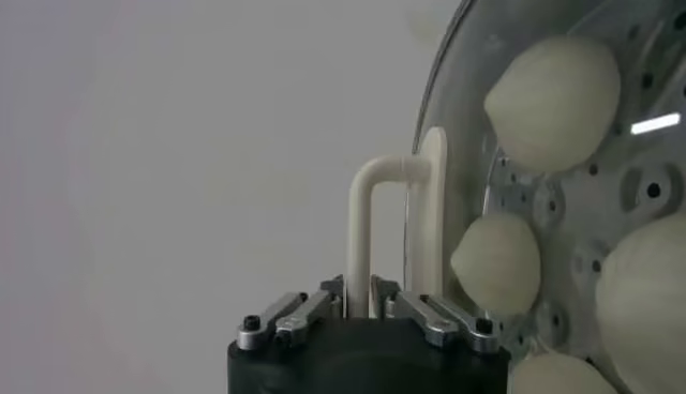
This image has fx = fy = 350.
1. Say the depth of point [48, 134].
roughly 0.490 m
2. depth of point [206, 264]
roughly 0.483 m
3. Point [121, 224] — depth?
roughly 0.477 m
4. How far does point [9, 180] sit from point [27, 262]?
roughly 0.118 m
